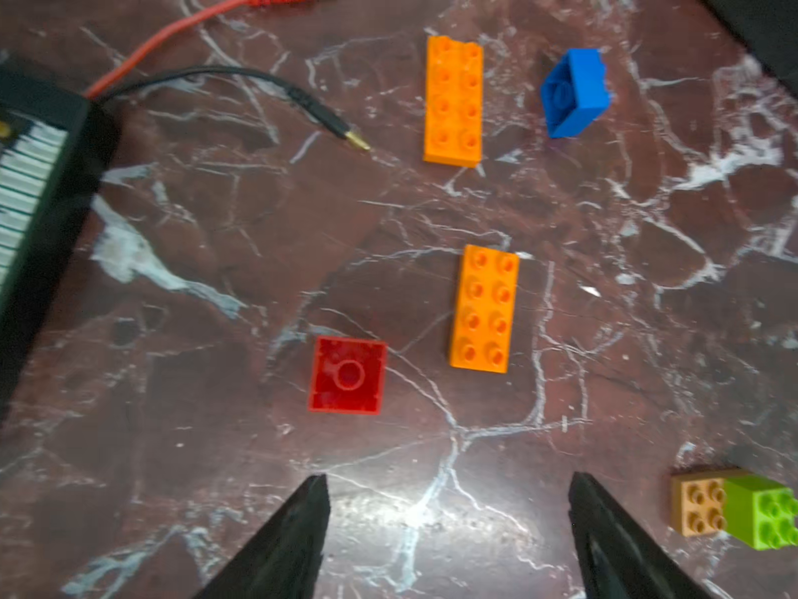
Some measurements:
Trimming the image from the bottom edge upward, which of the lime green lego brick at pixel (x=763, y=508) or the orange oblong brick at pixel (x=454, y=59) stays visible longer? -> The orange oblong brick.
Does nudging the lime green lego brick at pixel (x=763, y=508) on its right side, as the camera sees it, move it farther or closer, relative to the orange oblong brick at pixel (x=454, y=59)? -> Closer.
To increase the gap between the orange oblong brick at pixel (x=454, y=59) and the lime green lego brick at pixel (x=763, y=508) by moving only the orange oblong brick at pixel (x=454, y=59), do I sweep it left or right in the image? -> Left.
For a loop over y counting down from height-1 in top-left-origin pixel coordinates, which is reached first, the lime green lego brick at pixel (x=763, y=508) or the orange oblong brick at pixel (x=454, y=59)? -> The lime green lego brick.
